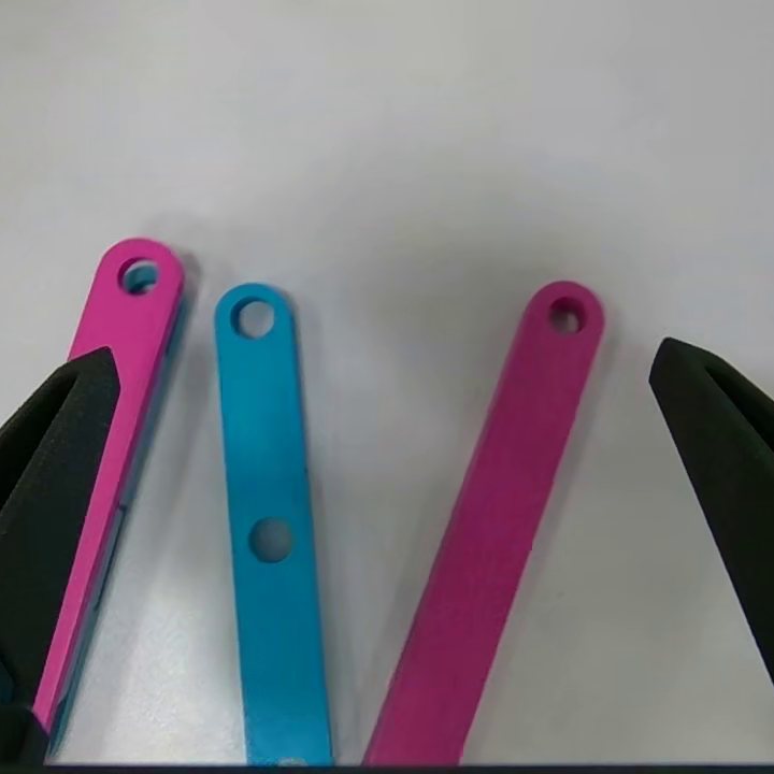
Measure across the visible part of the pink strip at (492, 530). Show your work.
Physical size ~ 1.9 cm
Edges: (450, 516), (533, 544)
Apparent size = sqrt((533 - 450)**2 + (544 - 516)**2) = 88 px
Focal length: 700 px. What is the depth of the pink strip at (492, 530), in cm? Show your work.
Depth = focal length * physical size / apparent size = 700 * 1.9 / 88 = 15.1 cm
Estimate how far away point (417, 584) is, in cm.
15.8
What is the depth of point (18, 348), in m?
0.169
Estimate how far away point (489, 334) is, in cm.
16.7
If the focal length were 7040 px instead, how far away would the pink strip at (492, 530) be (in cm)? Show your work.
Depth = focal length * physical size / apparent size = 7040 * 1.9 / 88 = 152.0 cm
